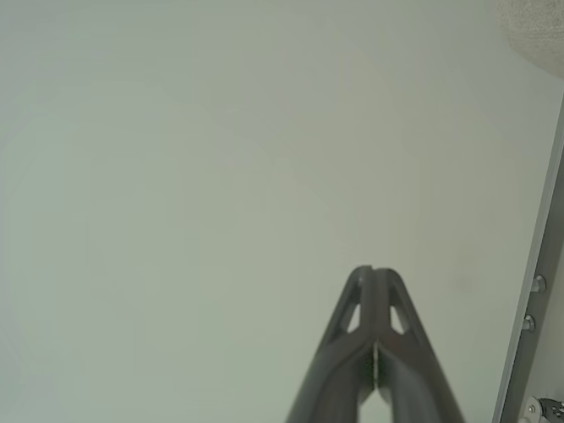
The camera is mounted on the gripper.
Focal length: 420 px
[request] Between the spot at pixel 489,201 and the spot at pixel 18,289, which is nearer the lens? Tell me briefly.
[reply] Pretty sure it's the spot at pixel 489,201.
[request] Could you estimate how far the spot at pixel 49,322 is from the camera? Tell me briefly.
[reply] Estimated at 80.3 centimetres.
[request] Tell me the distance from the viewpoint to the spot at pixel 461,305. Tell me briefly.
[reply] Somewhere near 74.7 centimetres.
